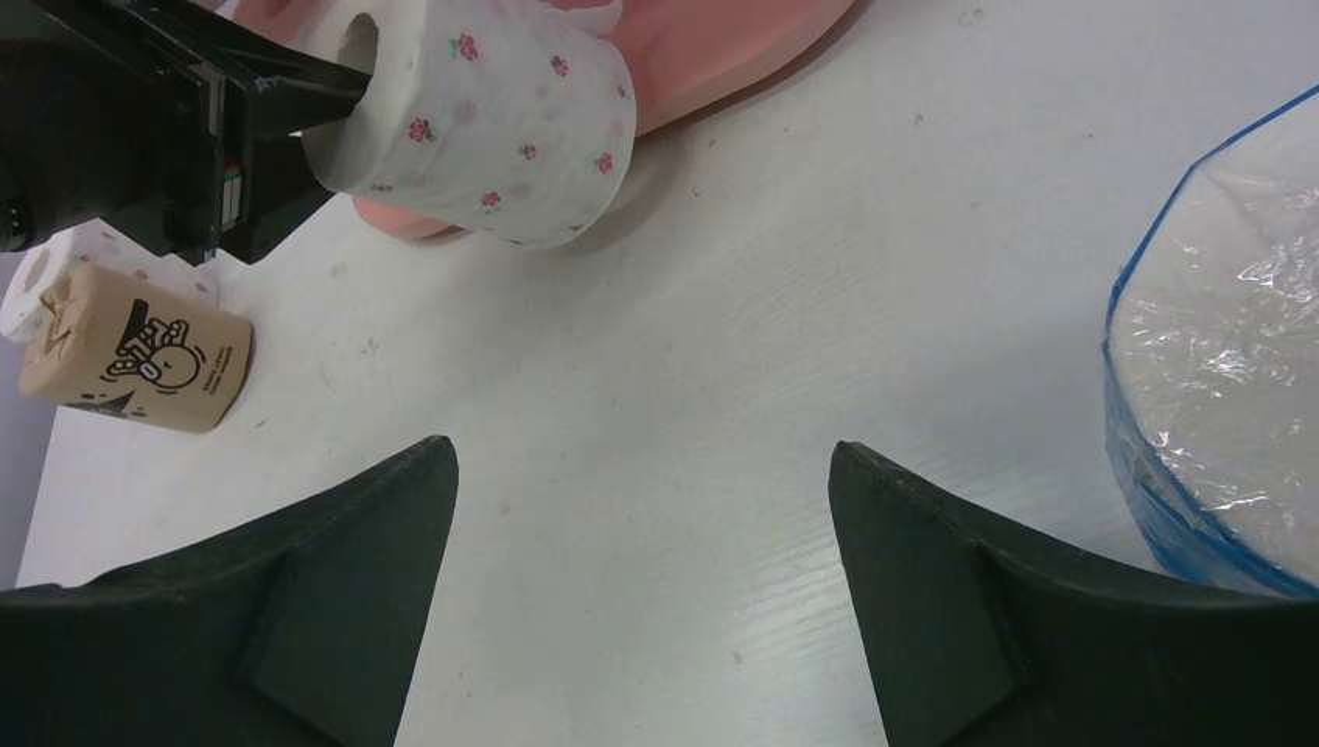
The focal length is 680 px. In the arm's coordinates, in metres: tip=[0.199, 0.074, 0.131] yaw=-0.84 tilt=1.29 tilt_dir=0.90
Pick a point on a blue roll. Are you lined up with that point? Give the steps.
Blue roll: at (1229, 405)
Going straight down, the gripper lands at: (827, 530)
Offset right in the picture ≈ 0.109 m
Offset up in the picture ≈ 0.002 m
Picture right, in the arm's axes = (cos(yaw), sin(yaw)) = (cos(-0.84), sin(-0.84)) = (0.667, -0.745)
Picture up, in the arm's axes = (-sin(yaw), cos(yaw)) = (0.745, 0.667)
Move = offset right · picture right + offset up · picture up = 0.109 · (0.667, -0.745) + 0.002 · (0.745, 0.667) = (0.074, -0.080) m
Target = tip + move = (0.199, 0.074) + (0.074, -0.080) = (0.273, -0.006) m
Length of the move = √(0.074² + (-0.080)²) = 0.109 m
Lined up (within 0.02 m)? 0.109 ≥ 0.02, so no
